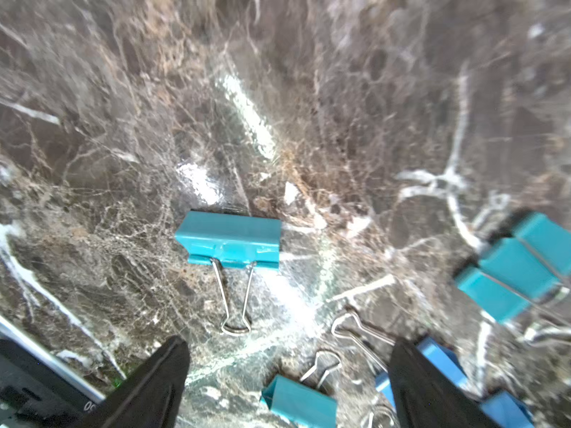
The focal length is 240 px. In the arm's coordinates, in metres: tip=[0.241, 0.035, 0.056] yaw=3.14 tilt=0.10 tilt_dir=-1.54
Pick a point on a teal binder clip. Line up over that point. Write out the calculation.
Teal binder clip: pixel (295, 402)
Where the gripper would land: (287, 272)
Offset right in the image ≈ 0.005 m
Offset up in the image ≈ -0.090 m
Image right, in the arm's axes = (cos(yaw), sin(yaw)) = (cos(3.14), sin(3.14)) = (-1.000, 0.002)
Image up, in the arm's axes = (-sin(yaw), cos(yaw)) = (-0.002, -1.000)
Move = offset right × image right + offset up × image up = 0.005 × (-1.000, 0.002) + (-0.090) × (-0.002, -1.000) = (-0.005, 0.090) m
New position = tip + move = (0.241, 0.035) + (-0.005, 0.090) = (0.236, 0.125) m
Length of the move = √((-0.005)² + 0.090²) = 0.090 m
Already lined up (within 0.02 m)? 0.090 ≥ 0.02, so no
